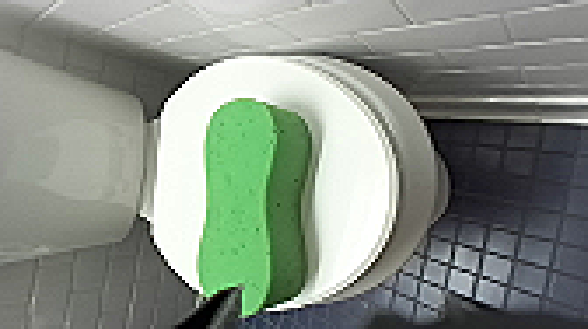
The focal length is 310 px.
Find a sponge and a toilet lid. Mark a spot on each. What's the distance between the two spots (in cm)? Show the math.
Sponge: pixel (253, 257), depth ≈ 30.8 cm
Toilet lid: pixel (351, 201), depth ≈ 31.2 cm
Difference in the image plane ≈ 11.4 cm
Depth difference = 31.2 − 30.8 = 0.4 cm
Straight-line distance = √(difference in the image plane² + depth difference²) = √(11.4² + 0.4²) = 11.4 cm
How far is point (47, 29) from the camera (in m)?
0.603
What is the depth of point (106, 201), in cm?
61.5
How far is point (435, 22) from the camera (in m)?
0.320
